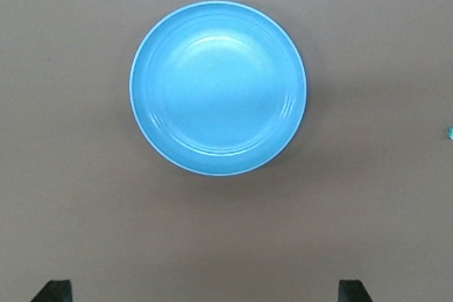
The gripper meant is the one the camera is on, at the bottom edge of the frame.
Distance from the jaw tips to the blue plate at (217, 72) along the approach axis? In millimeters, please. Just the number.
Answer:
358
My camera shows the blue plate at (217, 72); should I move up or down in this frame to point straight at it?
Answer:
up
